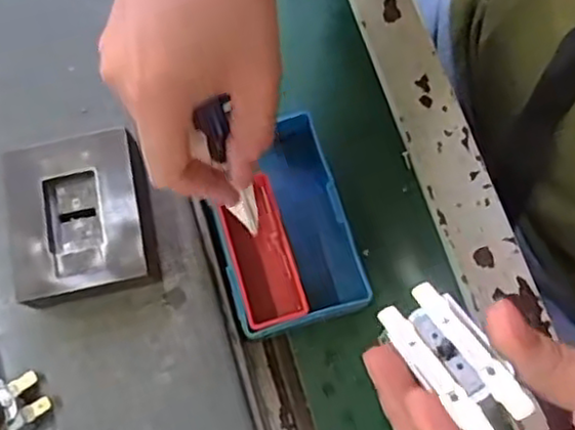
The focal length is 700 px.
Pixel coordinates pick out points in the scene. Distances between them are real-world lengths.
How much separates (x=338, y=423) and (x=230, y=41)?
0.211 m

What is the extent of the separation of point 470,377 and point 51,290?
8.25 inches

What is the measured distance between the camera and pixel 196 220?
1.208 ft

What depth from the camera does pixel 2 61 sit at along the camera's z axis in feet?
1.312

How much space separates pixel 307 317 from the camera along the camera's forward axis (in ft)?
1.192

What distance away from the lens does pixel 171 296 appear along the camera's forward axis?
14.27 inches

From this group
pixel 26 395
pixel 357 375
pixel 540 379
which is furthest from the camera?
pixel 357 375

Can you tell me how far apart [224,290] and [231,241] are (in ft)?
0.086

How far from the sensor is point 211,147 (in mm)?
318

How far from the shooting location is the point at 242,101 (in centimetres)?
29.8

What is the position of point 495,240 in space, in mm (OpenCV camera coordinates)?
(118, 14, 393)

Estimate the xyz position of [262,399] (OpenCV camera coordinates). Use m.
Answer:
(-0.013, 0.100, 0.377)

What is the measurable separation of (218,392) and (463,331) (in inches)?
6.06

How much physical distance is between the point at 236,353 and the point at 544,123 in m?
0.216

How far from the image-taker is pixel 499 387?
22.5 centimetres

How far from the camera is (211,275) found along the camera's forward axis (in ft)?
1.201

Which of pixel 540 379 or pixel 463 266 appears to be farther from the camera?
pixel 463 266

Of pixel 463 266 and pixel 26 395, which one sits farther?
pixel 463 266

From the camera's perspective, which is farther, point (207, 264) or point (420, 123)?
point (420, 123)

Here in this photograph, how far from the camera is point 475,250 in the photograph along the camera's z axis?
391mm

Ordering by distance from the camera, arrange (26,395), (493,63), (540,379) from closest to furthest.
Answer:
(540,379) < (26,395) < (493,63)

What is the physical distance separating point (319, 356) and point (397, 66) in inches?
7.15

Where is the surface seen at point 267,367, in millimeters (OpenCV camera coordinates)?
(-11, 83, 380)
